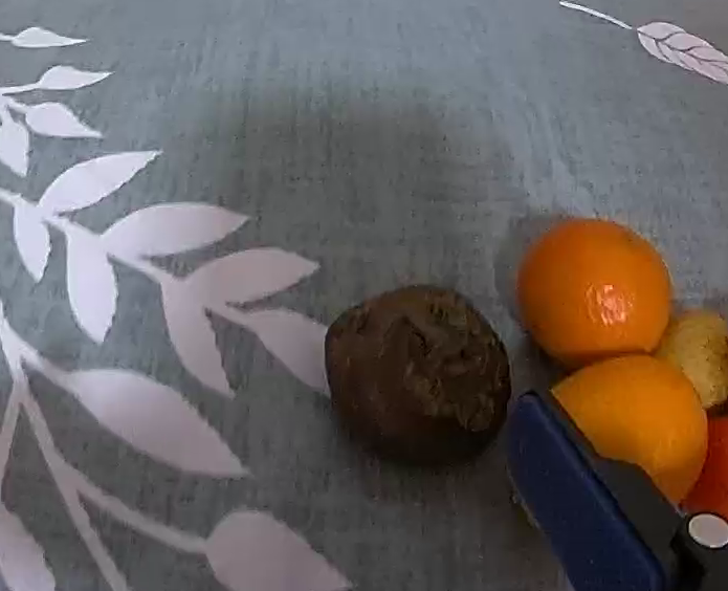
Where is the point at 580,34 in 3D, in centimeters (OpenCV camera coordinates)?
(9.7, -10.7, 24.9)

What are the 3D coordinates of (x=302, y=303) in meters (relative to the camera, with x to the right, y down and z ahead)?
(-0.015, 0.002, 0.160)

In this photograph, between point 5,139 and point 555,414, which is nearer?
point 555,414

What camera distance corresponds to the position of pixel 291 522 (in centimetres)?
12.8

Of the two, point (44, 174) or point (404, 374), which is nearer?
point (404, 374)

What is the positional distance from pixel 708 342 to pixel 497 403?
0.058 meters

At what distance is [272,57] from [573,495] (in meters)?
0.181

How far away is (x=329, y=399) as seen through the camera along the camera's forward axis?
0.146 metres

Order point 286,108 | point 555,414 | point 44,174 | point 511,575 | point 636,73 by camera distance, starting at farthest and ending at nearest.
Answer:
point 636,73 > point 286,108 > point 44,174 > point 511,575 > point 555,414

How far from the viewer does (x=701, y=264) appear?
0.183m

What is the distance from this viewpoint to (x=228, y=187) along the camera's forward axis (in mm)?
179

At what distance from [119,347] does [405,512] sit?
0.250ft

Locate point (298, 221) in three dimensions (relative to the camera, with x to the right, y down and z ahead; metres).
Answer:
(-0.018, -0.020, 0.174)

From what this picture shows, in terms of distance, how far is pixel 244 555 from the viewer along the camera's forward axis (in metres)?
0.123

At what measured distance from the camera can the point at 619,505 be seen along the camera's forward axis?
3.30 inches

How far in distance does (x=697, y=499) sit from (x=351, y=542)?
0.078 m

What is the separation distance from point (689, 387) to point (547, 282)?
0.134 ft

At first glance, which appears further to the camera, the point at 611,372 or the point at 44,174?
the point at 44,174

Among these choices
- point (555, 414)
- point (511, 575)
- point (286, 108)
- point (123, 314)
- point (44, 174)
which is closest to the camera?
point (555, 414)

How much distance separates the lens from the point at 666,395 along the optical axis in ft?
0.392

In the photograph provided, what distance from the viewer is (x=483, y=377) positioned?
134 millimetres

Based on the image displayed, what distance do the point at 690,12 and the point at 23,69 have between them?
12.47 inches

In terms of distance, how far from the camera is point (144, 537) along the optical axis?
0.121 m
